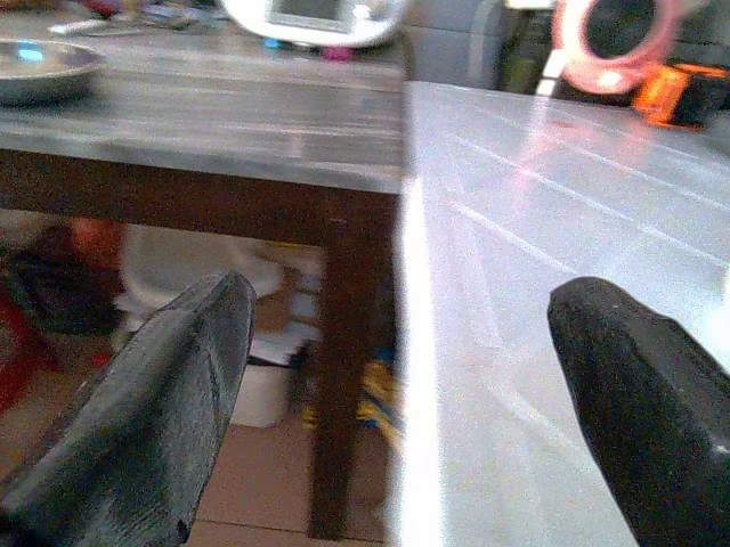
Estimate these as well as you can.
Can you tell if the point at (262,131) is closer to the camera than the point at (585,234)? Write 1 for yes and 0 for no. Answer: 0
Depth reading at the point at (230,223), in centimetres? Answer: roughly 42.5 cm
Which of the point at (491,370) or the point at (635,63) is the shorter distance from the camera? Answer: the point at (491,370)
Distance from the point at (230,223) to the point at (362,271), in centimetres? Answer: roughly 13.0 cm
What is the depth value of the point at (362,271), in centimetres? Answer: roughly 44.2 cm
